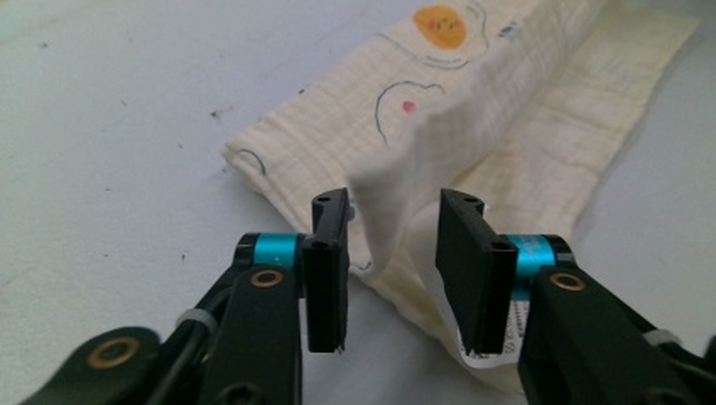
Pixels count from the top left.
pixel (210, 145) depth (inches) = 7
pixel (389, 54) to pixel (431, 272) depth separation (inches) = 3
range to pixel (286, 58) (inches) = 9
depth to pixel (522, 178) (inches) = 7
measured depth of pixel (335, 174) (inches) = 6
